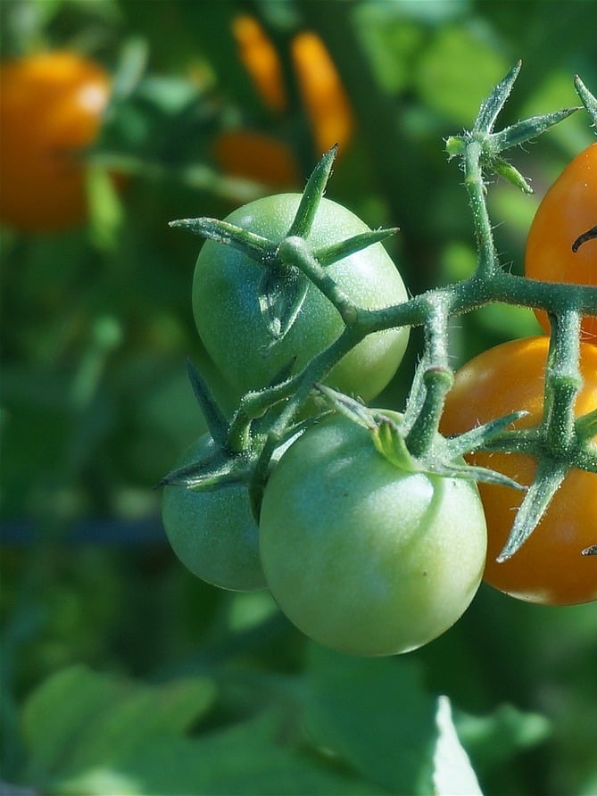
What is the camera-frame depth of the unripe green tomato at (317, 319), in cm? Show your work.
Opposite edges: (192, 296), (408, 296)
Physical size across the line of sight ≈ 2.2 cm
Apparent size = 408 - 192 = 216 px
Focal length ≈ 3550 px
Distance = focal length · physical size / apparent size = 3550 · 2.2 / 216 = 36.2 cm
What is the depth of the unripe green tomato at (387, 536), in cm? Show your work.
Opposite edges: (345, 417), (346, 654)
Physical size across the line of sight ≈ 2.3 cm
Apparent size = √((346 - 345)² + (654 - 417)²) = 237 px
Distance = focal length · physical size / apparent size = 3550 · 2.3 / 237 = 34.5 cm
